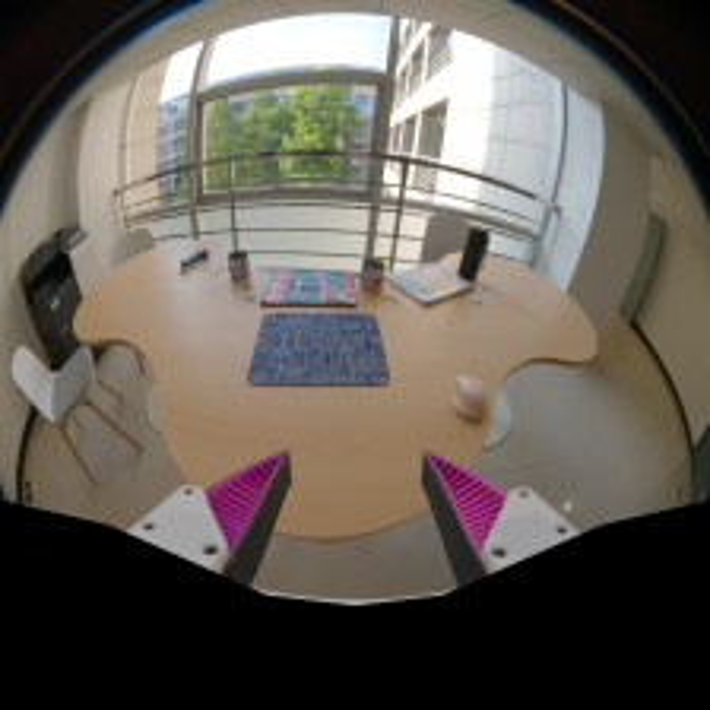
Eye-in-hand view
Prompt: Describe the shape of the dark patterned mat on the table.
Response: It is a rectangle with rounded corners.

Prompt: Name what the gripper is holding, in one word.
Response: Nothing

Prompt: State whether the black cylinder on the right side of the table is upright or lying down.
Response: It is standing upright.

Prompt: How far apart, point to point, are the small pale mouse @ (470,397) and the dark patterned mouse mat @ (318,350)? Use cm. Tell me briefly.
Response: About 35.2 centimetres apart.

Prompt: Which is closer to the camera if you compare the small pale mouse @ (470,397) and the dark patterned mouse mat @ (318,350)? Answer in a sentence.
Response: The small pale mouse is nearer the lens.

Prompt: Quick one: the spot at pixel (134,305) nearer the lens than the railing @ (318,166)? True or false?
Response: True.

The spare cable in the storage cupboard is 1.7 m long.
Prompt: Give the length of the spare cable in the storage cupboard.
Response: 1.7 m

Prompt: Roughly how far is the spot at pixel (397,160) from the round wooden table @ (191,366) in the actual scene? Use cm. Tell me briefly.
Response: Somewhere around 189.4 centimetres.

